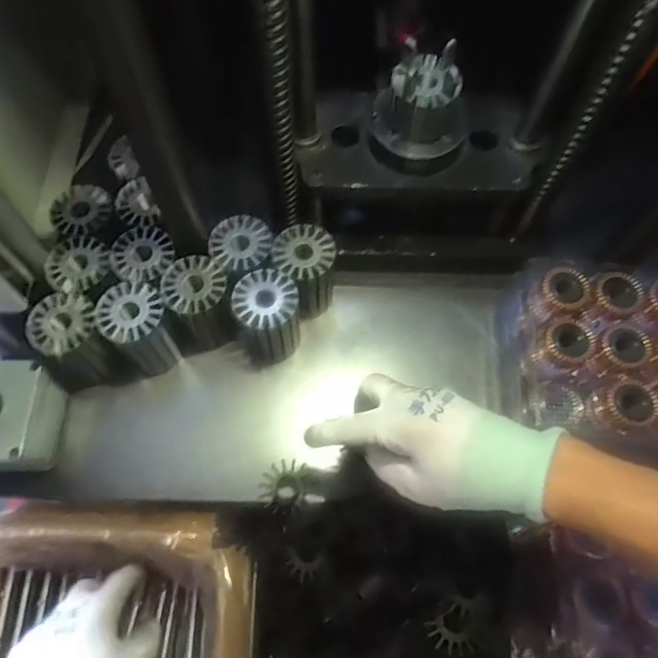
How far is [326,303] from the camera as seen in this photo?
1.701ft

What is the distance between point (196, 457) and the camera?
1.634 feet

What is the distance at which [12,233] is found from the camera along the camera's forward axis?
1.381 feet

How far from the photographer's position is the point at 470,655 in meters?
0.42

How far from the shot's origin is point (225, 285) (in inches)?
18.11

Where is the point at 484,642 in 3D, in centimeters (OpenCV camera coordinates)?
(11.9, 24.1, 42.9)

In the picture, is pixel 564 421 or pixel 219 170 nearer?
pixel 564 421

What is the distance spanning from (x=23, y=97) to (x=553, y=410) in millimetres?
569

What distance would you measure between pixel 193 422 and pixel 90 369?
0.327 ft

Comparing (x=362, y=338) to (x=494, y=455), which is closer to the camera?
(x=494, y=455)

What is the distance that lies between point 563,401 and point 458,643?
0.20 meters

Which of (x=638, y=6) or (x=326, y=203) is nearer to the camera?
(x=638, y=6)

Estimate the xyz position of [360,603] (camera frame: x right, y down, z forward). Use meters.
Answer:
(0.024, 0.209, 0.426)

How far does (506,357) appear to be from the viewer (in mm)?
516

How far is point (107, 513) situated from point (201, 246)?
237mm

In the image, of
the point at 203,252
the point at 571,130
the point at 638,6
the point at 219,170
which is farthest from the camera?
the point at 219,170

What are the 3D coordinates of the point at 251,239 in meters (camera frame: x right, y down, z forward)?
(-0.066, -0.076, 0.474)

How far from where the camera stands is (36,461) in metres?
0.45

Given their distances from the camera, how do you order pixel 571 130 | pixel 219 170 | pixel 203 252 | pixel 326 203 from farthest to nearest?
pixel 219 170, pixel 326 203, pixel 203 252, pixel 571 130

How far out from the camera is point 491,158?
1.542ft

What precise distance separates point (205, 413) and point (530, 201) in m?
0.34

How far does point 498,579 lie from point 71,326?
0.40m

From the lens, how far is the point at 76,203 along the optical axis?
48.8cm
